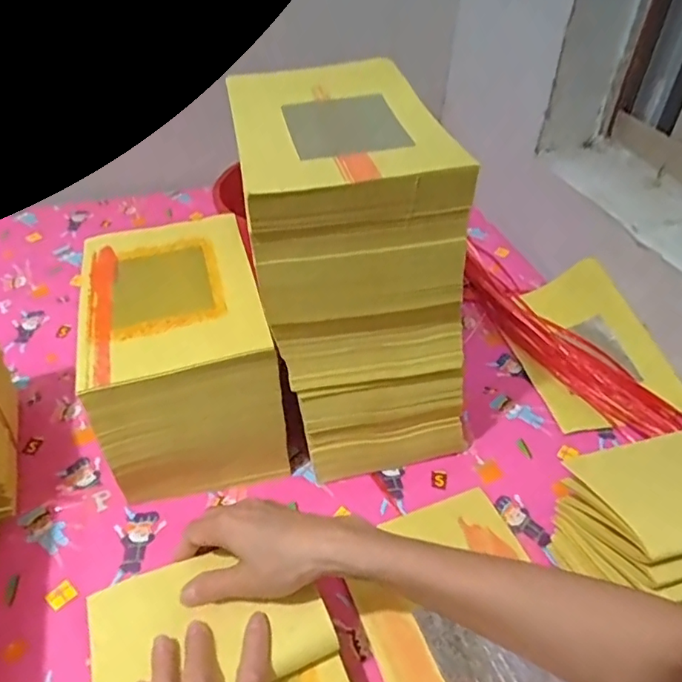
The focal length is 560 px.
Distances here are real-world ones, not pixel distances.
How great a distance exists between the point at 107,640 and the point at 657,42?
99.6 cm

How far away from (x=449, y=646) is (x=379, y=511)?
135 mm

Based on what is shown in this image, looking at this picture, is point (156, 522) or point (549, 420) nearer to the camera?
point (156, 522)

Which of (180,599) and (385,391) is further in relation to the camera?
(385,391)

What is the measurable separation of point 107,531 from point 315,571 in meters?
0.248

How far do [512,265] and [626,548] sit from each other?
20.25 inches

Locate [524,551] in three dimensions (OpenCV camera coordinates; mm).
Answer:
(165, 190, 503)

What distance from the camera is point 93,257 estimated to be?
567 mm

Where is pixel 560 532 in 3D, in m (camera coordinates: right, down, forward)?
(0.192, 0.168, 0.489)

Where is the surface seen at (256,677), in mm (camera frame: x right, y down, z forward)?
(-55, 217, 360)

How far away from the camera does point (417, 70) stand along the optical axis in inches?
46.99

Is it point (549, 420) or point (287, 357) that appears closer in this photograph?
point (287, 357)

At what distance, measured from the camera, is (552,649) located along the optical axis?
0.334 metres

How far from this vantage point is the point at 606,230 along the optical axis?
0.740 m

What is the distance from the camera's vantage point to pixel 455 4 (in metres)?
1.039

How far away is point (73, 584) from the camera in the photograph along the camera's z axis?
0.479 meters

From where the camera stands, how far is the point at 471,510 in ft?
1.742

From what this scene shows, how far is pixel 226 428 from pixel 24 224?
601 mm

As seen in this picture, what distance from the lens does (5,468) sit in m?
0.523

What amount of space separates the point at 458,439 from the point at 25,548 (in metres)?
0.421

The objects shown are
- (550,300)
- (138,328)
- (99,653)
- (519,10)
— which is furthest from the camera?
(519,10)

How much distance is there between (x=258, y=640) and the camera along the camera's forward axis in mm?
382

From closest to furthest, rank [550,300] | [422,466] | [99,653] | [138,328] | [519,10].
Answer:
[99,653] → [138,328] → [422,466] → [550,300] → [519,10]
